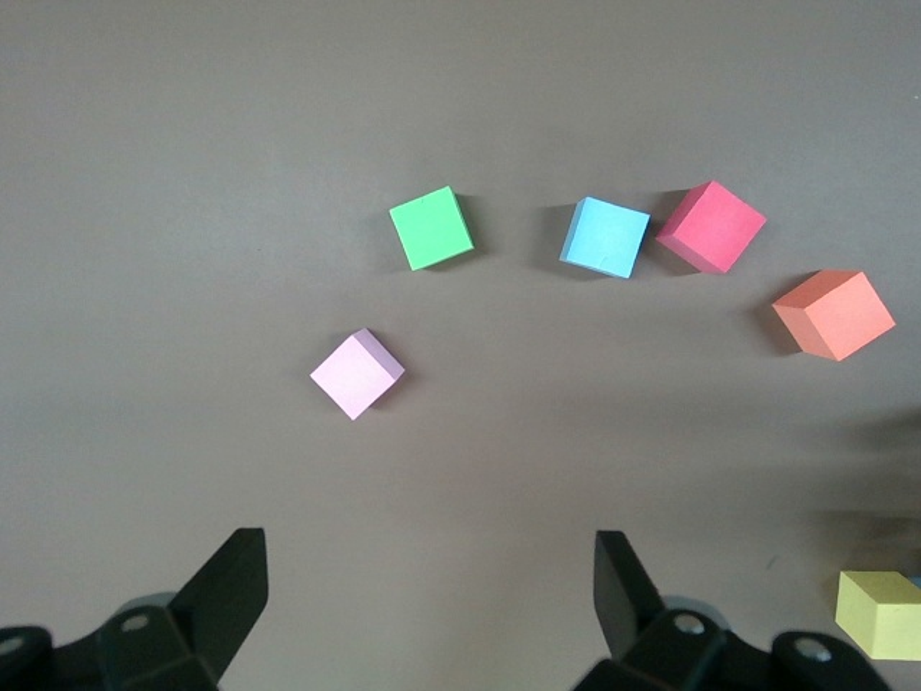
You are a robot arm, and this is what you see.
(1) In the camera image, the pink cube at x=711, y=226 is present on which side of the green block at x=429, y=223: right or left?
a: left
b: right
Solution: b
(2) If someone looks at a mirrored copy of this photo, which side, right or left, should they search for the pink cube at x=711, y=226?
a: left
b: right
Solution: a
